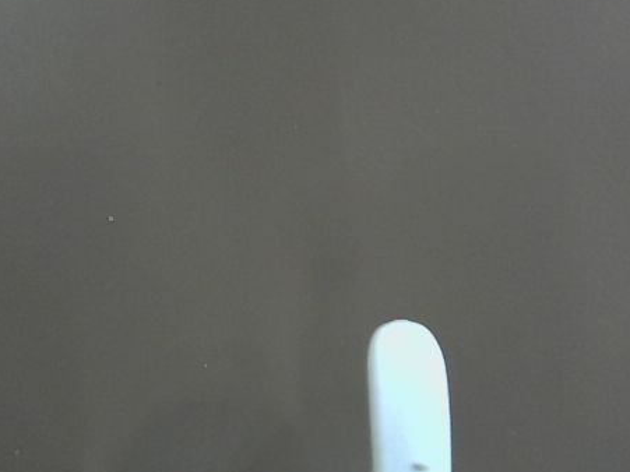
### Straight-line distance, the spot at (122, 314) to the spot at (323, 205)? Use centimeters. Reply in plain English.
Straight-line distance, the spot at (122, 314) to the spot at (323, 205): 12.7 cm.

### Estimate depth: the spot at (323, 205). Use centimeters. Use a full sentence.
The distance between the camera and the spot at (323, 205) comes out to 31.4 cm.

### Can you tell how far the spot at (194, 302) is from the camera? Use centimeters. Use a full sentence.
The camera sees the spot at (194, 302) at a depth of 33.8 cm.

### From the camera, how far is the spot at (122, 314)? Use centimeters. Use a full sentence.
The picture puts the spot at (122, 314) at a depth of 35.3 cm.

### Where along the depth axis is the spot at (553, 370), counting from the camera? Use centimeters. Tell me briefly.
The camera depth at the spot at (553, 370) is 27.7 cm.

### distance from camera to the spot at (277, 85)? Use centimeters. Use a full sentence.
In camera coordinates, the spot at (277, 85) has a depth of 32.3 cm.

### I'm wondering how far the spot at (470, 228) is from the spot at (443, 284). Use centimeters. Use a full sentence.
A string stretched from the spot at (443, 284) to the spot at (470, 228) would measure 2.8 cm.

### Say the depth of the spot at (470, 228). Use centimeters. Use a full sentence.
The picture puts the spot at (470, 228) at a depth of 28.9 cm.

